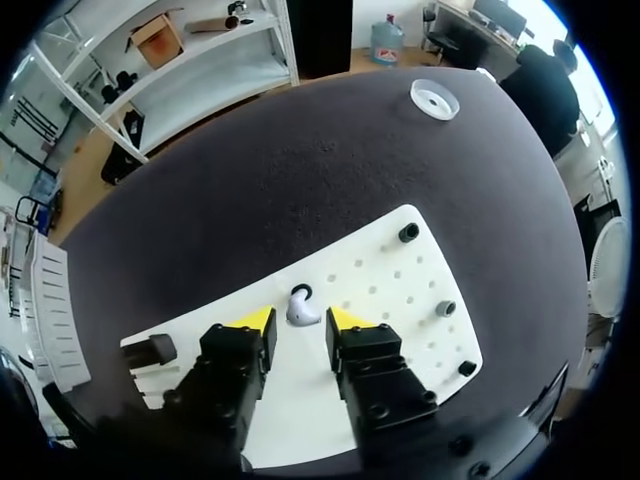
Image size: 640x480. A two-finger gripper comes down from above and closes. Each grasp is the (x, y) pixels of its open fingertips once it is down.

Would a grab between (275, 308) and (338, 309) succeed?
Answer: Yes

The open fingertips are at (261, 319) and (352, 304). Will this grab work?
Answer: Yes

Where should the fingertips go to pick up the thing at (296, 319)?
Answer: [[281, 285], [332, 329]]

